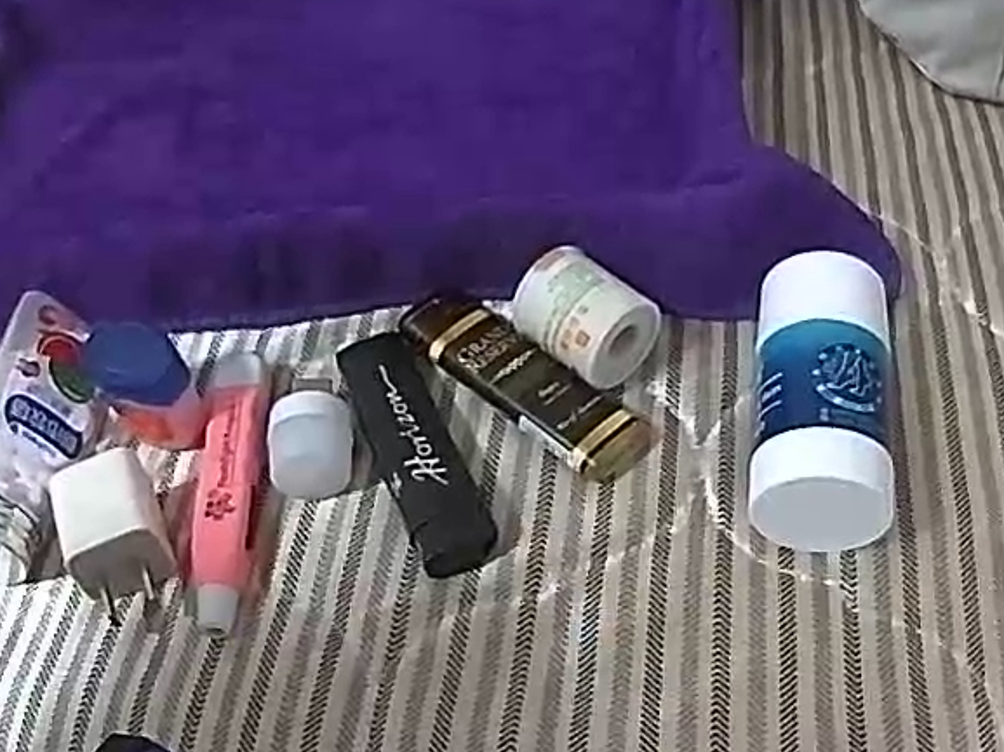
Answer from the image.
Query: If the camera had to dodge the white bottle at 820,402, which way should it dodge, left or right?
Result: left
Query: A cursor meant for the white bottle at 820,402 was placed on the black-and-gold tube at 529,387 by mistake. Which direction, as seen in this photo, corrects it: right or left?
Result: right
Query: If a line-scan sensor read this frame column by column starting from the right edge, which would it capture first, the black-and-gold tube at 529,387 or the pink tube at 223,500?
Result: the black-and-gold tube
